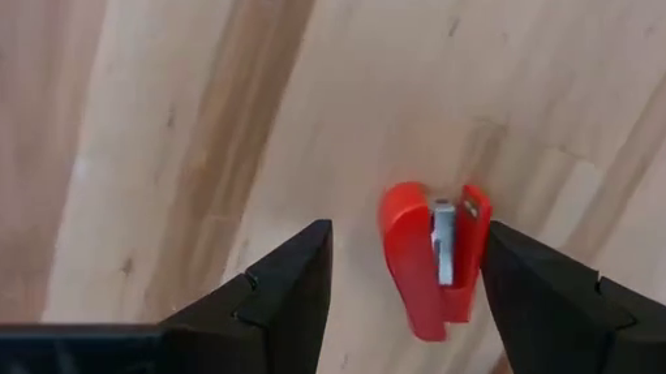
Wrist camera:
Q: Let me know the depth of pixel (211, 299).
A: Close to 6.7 centimetres.
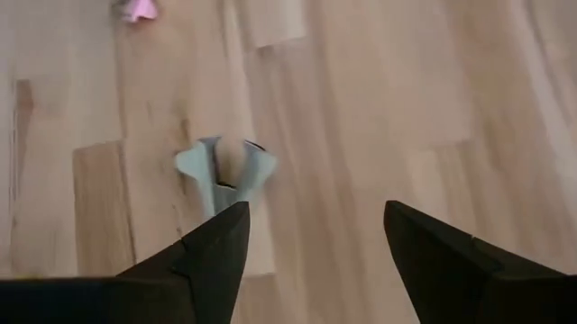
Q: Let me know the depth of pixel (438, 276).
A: Close to 7.3 centimetres.
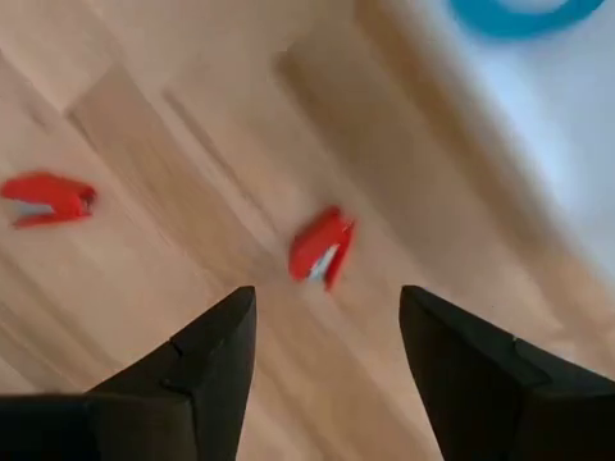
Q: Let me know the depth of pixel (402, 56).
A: Close to 18.5 centimetres.
